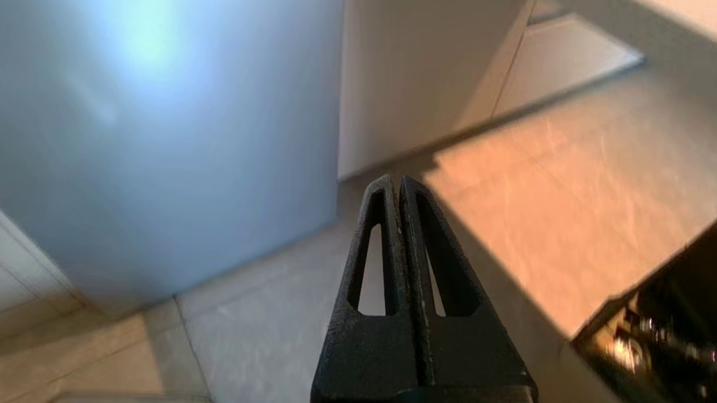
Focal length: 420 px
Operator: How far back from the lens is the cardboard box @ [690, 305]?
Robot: It's about 0.961 m away.
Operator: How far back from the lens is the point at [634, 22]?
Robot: It's about 0.385 m away.
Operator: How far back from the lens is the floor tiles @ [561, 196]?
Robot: It's about 1.251 m away.
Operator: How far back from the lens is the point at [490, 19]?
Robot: It's about 0.995 m away.
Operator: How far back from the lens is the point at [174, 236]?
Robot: It's about 0.854 m away.
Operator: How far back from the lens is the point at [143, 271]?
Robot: It's about 0.880 m away.
